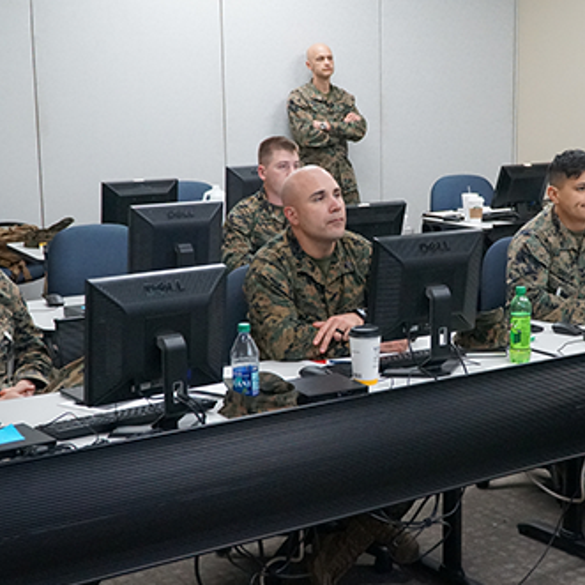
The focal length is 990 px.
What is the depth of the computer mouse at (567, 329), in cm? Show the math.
Edge pixels: (551, 327), (583, 331)
Real size ≈ 11.1 cm
Apparent size = sqrt((583 - 551)^2 + (331 - 327)^2) = 32 px
Depth = focal length * real size / apparent size = 990 * 11.1 / 32 = 343.4 cm
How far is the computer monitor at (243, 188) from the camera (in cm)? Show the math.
Edge pixels: (226, 166), (226, 214)
Real size ≈ 25.6 cm
Apparent size = 214 - 166 = 48 px
Depth = focal length * real size / apparent size = 990 * 25.6 / 48 = 528.0 cm
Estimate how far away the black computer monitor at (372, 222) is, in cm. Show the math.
Edge pixels: (346, 224), (405, 217)
Real size ≈ 24.9 cm
Apparent size = sqrt((405 - 346)^2 + (224 - 217)^2) = 59 px
Depth = focal length * real size / apparent size = 990 * 24.9 / 59 = 417.8 cm
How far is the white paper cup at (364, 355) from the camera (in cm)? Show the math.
Edge pixels: (365, 324), (365, 385)
Real size ≈ 17.2 cm
Apparent size = 385 - 324 = 61 px
Depth = focal length * real size / apparent size = 990 * 17.2 / 61 = 279.1 cm
